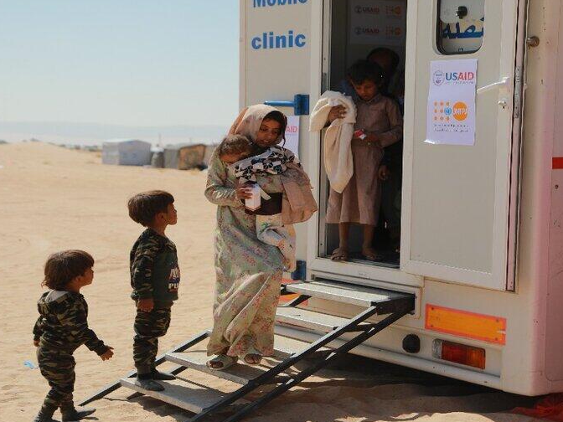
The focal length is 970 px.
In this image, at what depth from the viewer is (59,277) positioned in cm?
503

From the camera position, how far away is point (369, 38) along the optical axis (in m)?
6.82

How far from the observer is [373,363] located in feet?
21.7

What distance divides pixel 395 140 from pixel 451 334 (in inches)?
55.3

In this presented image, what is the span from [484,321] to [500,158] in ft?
2.87

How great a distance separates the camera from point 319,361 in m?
5.49

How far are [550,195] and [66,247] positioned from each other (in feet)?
29.3

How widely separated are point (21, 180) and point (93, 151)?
21644mm

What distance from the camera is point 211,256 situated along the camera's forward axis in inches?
473

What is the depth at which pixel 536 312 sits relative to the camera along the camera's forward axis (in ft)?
15.8

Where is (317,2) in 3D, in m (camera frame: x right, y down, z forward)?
(0.22, -1.26, 5.83)

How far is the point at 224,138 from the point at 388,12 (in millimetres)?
2143

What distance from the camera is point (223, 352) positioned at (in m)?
5.48

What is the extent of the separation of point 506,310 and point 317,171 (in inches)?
63.4

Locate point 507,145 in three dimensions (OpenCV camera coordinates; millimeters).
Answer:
(1115, -325, 4750)

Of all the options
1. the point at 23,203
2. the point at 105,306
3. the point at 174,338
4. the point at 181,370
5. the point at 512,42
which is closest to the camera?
the point at 512,42

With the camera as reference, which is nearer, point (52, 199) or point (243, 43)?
point (243, 43)

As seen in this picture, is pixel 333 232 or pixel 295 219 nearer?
pixel 295 219

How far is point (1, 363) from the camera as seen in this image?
6.72 meters

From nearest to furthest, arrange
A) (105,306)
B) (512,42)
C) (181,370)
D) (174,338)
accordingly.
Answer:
(512,42)
(181,370)
(174,338)
(105,306)

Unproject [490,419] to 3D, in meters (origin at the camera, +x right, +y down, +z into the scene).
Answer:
(1.11, 1.11, 5.11)

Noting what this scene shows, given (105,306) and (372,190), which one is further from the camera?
(105,306)

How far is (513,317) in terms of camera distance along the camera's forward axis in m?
4.91
